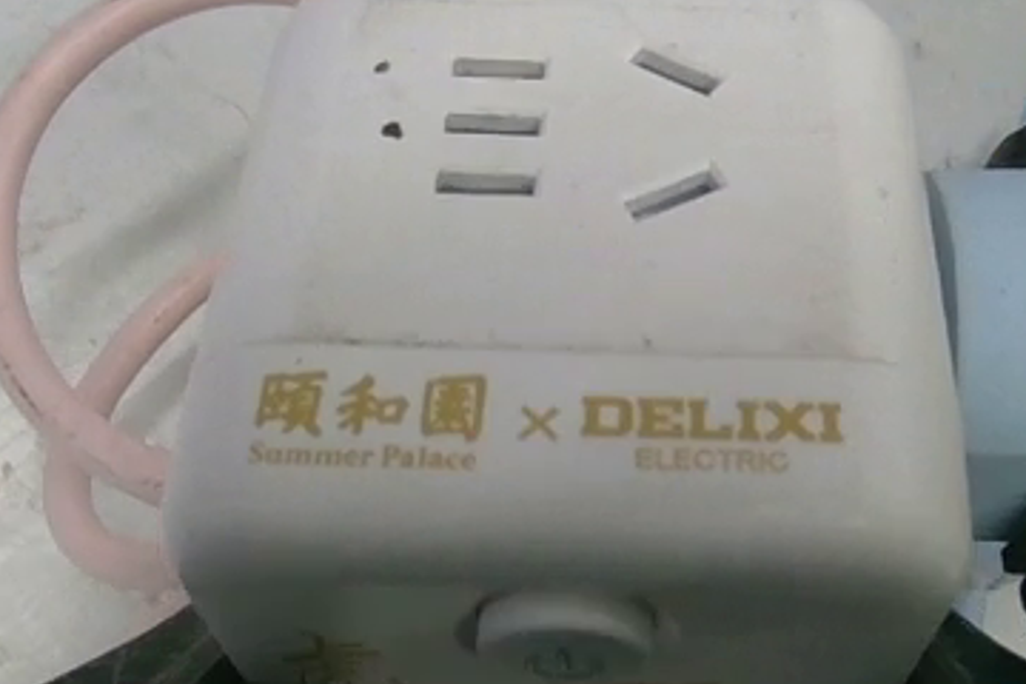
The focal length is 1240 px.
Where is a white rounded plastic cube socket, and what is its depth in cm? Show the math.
Location: (571, 514)
Edges: (195, 372), (953, 391)
Size in pixels = √((953 - 195)² + (391 - 372)²) = 758 px
True size ≈ 5.3 cm
Distance from the camera = focal length · true size / size in pixels = 1240 · 5.3 / 758 = 8.7 cm
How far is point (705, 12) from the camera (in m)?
0.10
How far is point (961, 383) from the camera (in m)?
0.10
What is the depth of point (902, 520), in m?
0.08
